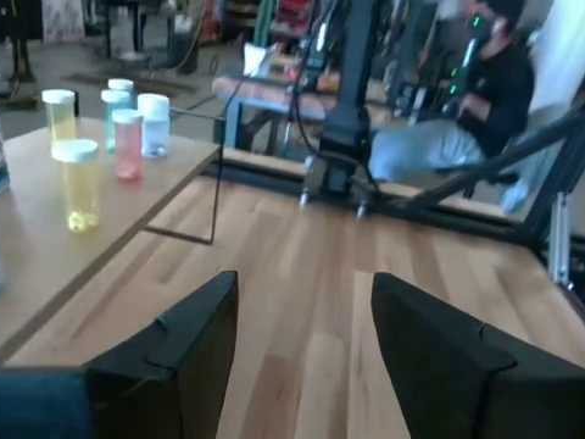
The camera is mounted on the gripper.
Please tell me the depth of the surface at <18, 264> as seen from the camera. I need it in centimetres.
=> 23.6 centimetres
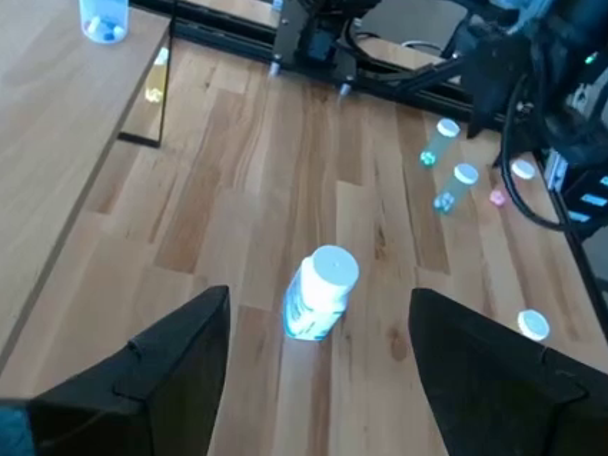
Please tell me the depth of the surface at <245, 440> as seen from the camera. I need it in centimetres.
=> 34.4 centimetres
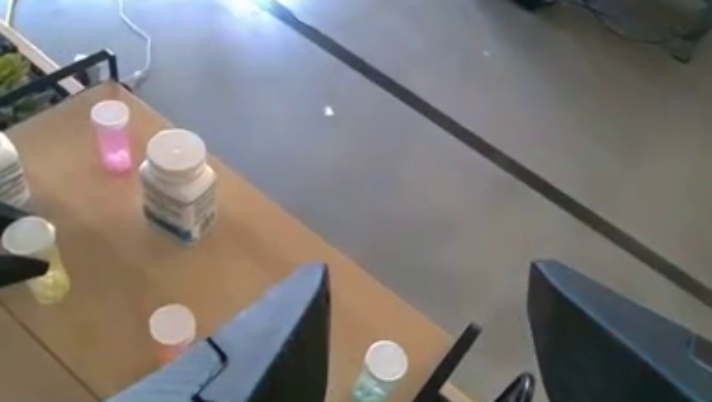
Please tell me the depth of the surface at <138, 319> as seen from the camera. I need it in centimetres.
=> 43.1 centimetres
